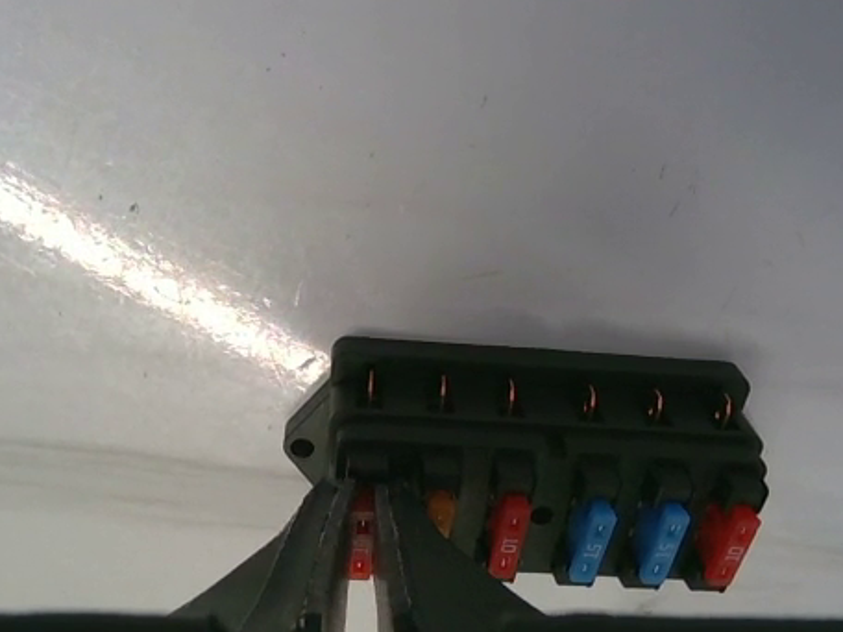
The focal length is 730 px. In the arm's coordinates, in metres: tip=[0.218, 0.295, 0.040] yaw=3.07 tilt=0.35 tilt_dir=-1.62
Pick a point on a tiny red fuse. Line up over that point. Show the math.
Tiny red fuse: pixel (363, 503)
Where the gripper would land: (347, 493)
Gap right in the picture ≈ 0.004 m
Gap up in the picture ≈ -0.001 m
Picture right, in the arm's axes = (cos(yaw), sin(yaw)) = (cos(3.07), sin(3.07)) = (-0.997, 0.072)
Picture up, in the arm's axes = (-sin(yaw), cos(yaw)) = (-0.072, -0.997)
Move = gap right · picture right + gap up · picture up = 0.004 · (-0.997, 0.072) + (-0.001) · (-0.072, -0.997) = (-0.004, 0.001) m
Target = tip + move = (0.218, 0.295) + (-0.004, 0.001) = (0.214, 0.296) m
Distance to move = √((-0.004)² + 0.001²) = 0.004 m
Lined up to begin with (within 0.02 m)? 0.004 < 0.02, so yes
